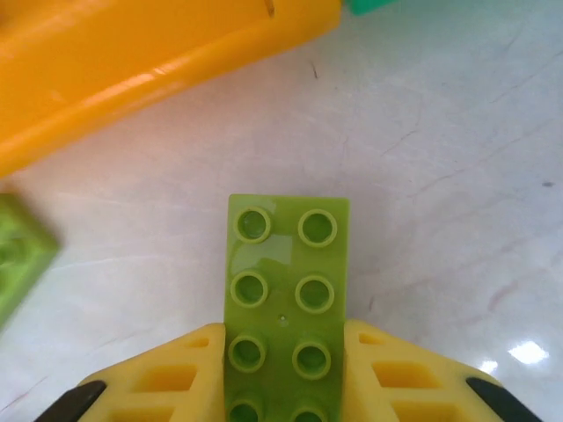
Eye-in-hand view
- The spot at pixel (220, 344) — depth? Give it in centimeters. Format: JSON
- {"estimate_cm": 7.8}
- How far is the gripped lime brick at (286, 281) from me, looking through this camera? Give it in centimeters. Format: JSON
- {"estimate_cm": 8.8}
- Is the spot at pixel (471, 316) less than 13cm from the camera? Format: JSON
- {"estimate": true}
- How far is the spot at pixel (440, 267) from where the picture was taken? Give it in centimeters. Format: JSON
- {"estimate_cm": 10.5}
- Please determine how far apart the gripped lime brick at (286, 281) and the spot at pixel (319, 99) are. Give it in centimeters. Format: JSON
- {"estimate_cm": 6.0}
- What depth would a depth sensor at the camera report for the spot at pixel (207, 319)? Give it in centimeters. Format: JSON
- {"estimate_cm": 11.9}
